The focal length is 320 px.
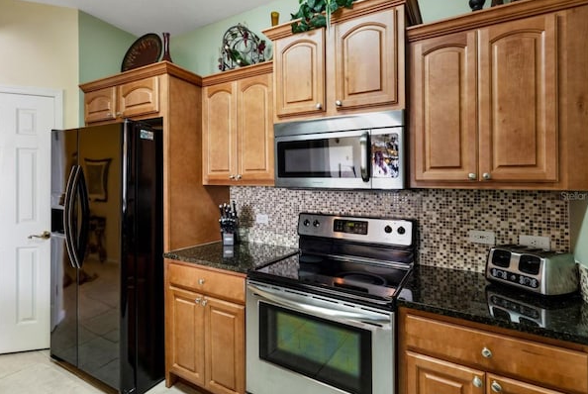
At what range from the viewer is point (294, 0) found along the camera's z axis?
7.81 ft

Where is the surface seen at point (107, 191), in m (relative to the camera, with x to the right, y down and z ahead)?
(-1.20, -0.03, 2.02)

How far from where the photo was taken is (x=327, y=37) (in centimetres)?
178

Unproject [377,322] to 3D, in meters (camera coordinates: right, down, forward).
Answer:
(0.36, 0.54, 1.36)

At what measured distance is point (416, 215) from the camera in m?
1.92

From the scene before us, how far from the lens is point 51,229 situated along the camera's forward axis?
7.55ft

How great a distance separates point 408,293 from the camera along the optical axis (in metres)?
1.43

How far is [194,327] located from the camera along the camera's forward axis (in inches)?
78.5

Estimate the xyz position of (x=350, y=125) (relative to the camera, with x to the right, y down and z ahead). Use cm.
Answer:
(31, -39, 172)

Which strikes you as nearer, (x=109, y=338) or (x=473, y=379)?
(x=473, y=379)

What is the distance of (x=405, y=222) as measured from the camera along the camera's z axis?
188 centimetres

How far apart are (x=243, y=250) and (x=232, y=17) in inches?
76.2

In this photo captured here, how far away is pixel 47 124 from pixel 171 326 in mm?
1972

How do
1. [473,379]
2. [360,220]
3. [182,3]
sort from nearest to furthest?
[473,379] < [360,220] < [182,3]

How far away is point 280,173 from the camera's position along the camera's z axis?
1.97 meters

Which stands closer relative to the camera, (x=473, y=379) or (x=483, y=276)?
(x=473, y=379)

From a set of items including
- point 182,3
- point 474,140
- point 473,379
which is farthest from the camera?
point 182,3

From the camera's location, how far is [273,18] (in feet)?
7.45

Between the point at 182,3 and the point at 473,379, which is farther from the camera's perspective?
the point at 182,3

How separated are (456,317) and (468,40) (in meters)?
1.25

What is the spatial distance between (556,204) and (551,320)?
2.29 ft

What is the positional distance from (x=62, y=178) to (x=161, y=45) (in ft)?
4.17

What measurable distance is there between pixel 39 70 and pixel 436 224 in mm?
3220
